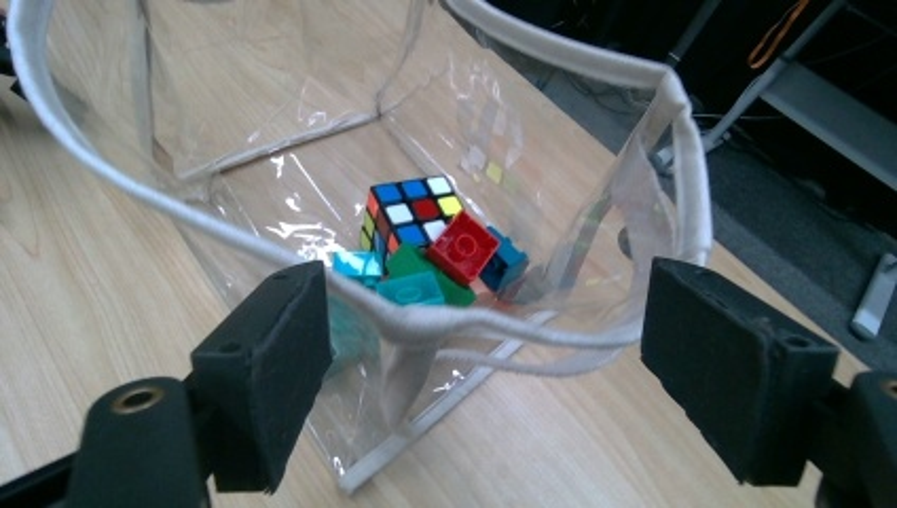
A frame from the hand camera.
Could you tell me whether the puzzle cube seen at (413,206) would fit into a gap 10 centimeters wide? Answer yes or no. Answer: Yes.
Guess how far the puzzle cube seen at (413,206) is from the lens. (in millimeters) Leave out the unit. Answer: 301
